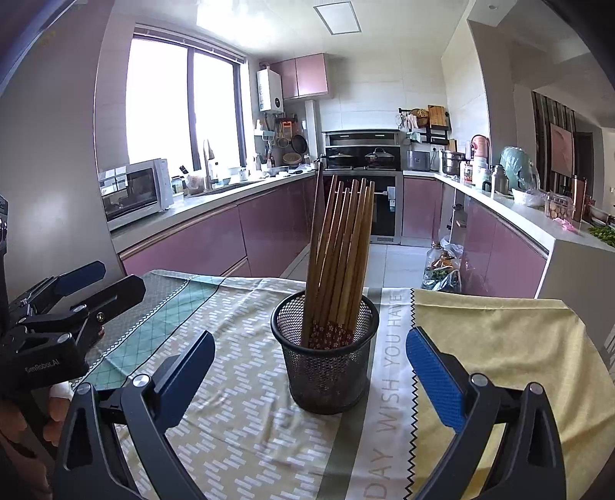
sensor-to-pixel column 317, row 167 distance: 8.4 ft
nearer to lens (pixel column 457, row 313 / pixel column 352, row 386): Pixel column 352, row 386
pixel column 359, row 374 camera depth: 0.6 ft
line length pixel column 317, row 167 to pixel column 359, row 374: 8.8 ft
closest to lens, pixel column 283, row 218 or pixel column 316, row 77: Pixel column 283, row 218
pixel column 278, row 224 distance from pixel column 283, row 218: 0.3 ft
